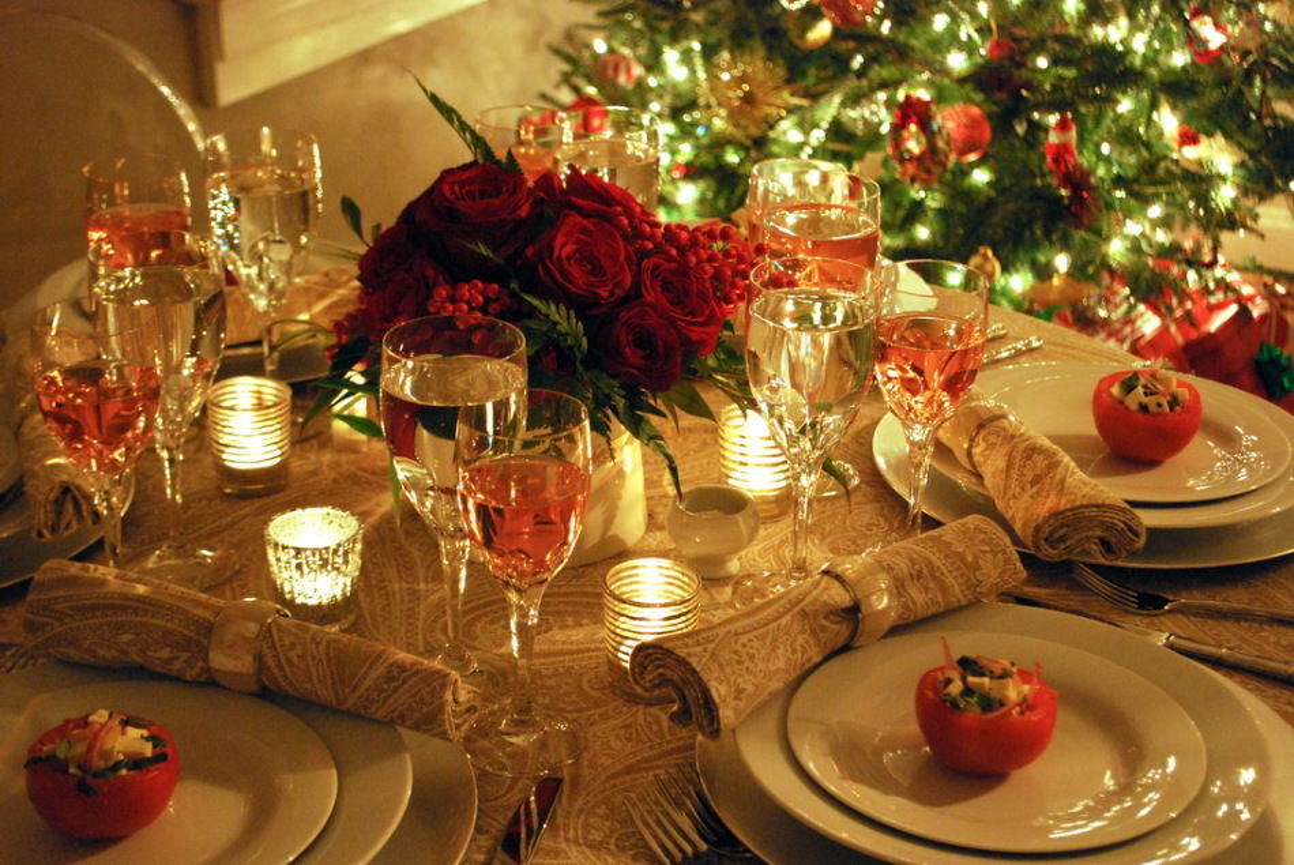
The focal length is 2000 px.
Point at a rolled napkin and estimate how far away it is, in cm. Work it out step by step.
Location: (236, 646)
Endpoints: (27, 597), (473, 703)
Span in pixels = sqrt((473 - 27)^2 + (703 - 597)^2) = 458 px
Actual span ≈ 23.8 cm
Depth = focal length * actual span / span in pixels = 2000 * 23.8 / 458 = 103.9 cm
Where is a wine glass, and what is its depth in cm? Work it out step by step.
Location: (523, 551)
Endpoints: (521, 774), (531, 390)
Span in pixels = sqrt((531 - 521)^2 + (774 - 390)^2) = 384 px
Actual span ≈ 19.5 cm
Depth = focal length * actual span / span in pixels = 2000 * 19.5 / 384 = 101.6 cm
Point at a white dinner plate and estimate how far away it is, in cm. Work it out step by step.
Location: (1015, 811)
Endpoints: (786, 725), (1203, 774)
Span in pixels = sqrt((1203 - 786)^2 + (774 - 725)^2) = 420 px
Actual span ≈ 20.8 cm
Depth = focal length * actual span / span in pixels = 2000 * 20.8 / 420 = 99.0 cm
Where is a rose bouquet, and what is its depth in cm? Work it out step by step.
Location: (557, 288)
Endpoints: (353, 226), (729, 328)
Span in pixels = sqrt((729 - 353)^2 + (328 - 226)^2) = 390 px
Actual span ≈ 22.8 cm
Depth = focal length * actual span / span in pixels = 2000 * 22.8 / 390 = 116.9 cm
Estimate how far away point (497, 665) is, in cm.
113.9
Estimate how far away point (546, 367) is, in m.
1.17
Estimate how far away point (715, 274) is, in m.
1.19
